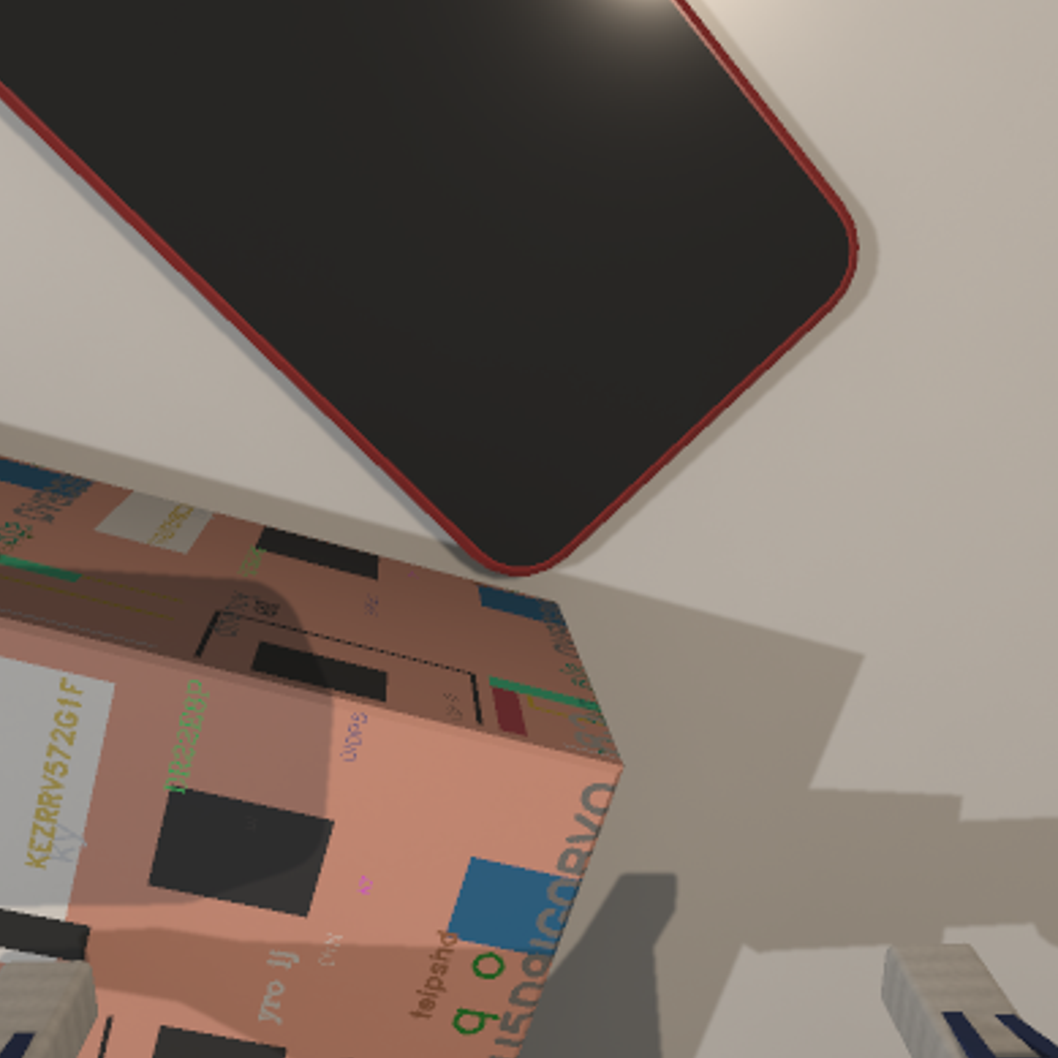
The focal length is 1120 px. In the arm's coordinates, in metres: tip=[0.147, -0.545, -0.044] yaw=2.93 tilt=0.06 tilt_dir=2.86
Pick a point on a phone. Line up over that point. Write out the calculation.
Phone: pixel (398, 150)
Where the gripper would land: (485, 925)
Gap right in the picture ≈ -0.007 m
Gap up in the picture ≈ 0.088 m
Picture right, in the arm's axes = (cos(yaw), sin(yaw)) = (cos(2.93), sin(2.93)) = (-0.978, 0.210)
Picture up, in the arm's axes = (-sin(yaw), cos(yaw)) = (-0.210, -0.978)
Move = gap right × picture right + gap up × picture up = -0.007 × (-0.978, 0.210) + 0.088 × (-0.210, -0.978) = (-0.012, -0.088) m
Target = tip + move = (0.147, -0.545) + (-0.012, -0.088) = (0.135, -0.633) m
Distance to move = √((-0.012)² + (-0.088)²) = 0.089 m
Lined up already (within 0.02 m)? 0.089 ≥ 0.02, so no
